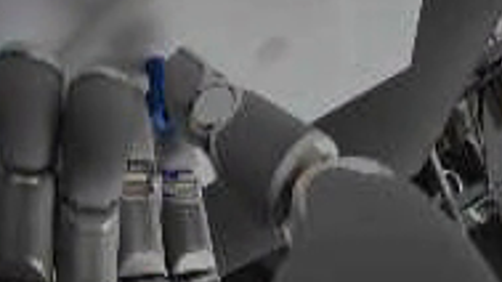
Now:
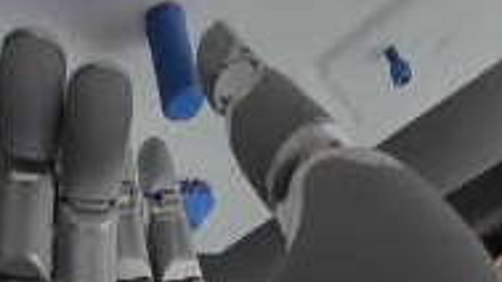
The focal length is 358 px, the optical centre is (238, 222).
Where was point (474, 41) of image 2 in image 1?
[334, 50]
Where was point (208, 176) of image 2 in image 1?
out of view
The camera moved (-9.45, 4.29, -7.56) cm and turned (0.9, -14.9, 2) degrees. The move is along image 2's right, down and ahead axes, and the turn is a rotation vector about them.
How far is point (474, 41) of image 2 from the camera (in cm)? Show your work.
Match in image 1: (334, 50)
Lens distortion: too large to triangulate
Estimated depth ≈ 23.0 cm
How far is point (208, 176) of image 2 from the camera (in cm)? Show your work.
Match in image 1: out of view, so can't triangulate
Estimated depth ≈ 27.8 cm
